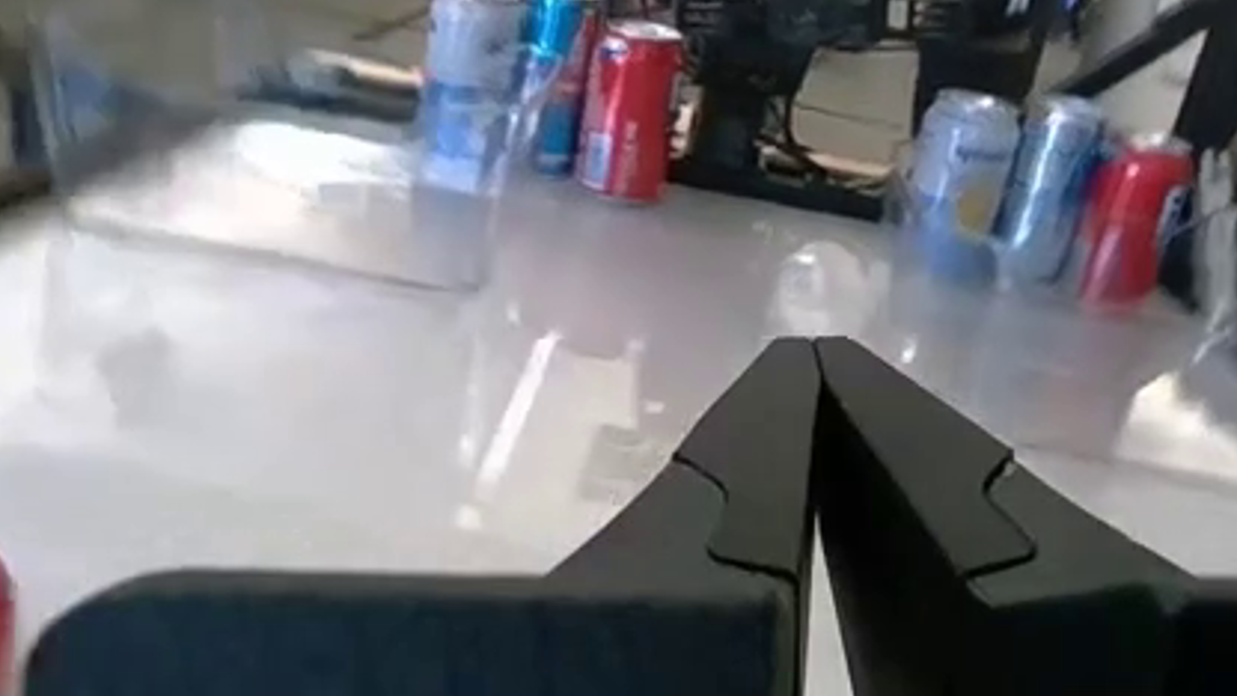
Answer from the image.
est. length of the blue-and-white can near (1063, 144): 129 mm
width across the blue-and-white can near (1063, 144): 53 mm
